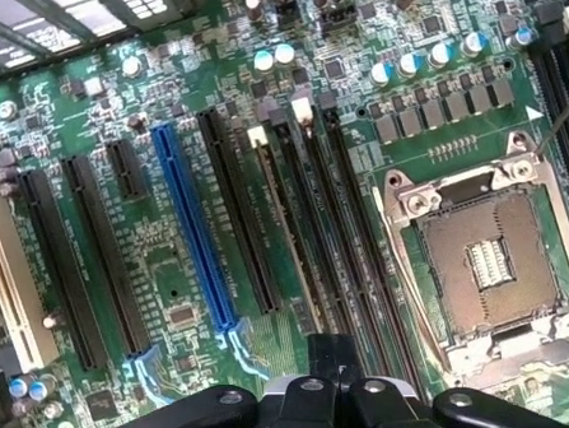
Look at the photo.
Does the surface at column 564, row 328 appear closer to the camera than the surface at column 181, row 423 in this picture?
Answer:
No.
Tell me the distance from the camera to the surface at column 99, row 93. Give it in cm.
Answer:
21.9 centimeters.
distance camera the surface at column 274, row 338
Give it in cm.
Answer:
22.2 centimeters.
